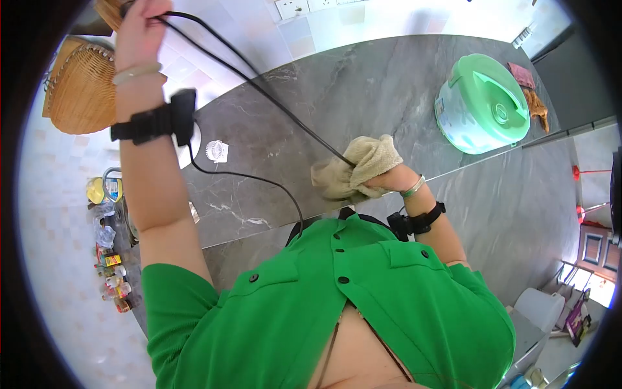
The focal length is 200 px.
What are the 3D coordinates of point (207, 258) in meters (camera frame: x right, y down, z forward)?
(-1.107, 0.584, 1.605)

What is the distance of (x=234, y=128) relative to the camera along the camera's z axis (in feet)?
2.279

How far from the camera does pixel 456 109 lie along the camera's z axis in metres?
0.431

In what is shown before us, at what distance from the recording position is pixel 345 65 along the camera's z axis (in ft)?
2.094

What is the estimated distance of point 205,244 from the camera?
2.371 ft

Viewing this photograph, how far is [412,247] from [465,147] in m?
0.529

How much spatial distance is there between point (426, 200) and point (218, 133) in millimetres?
769

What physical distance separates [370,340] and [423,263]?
4.28 inches

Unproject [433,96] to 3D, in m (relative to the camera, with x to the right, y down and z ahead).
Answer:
(0.416, -0.379, 0.601)

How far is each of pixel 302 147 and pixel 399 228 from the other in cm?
42.7

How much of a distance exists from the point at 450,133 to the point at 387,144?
0.389 m

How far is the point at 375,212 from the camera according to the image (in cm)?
138.0

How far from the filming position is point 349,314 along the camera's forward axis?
173 mm

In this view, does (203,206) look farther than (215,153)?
Yes

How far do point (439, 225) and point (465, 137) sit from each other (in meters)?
0.361

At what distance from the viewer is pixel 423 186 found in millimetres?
345

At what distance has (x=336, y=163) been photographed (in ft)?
1.173

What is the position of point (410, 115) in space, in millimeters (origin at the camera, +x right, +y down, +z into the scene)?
(304, -286, 614)

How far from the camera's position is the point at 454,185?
4.750 feet

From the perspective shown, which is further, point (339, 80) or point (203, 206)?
point (203, 206)
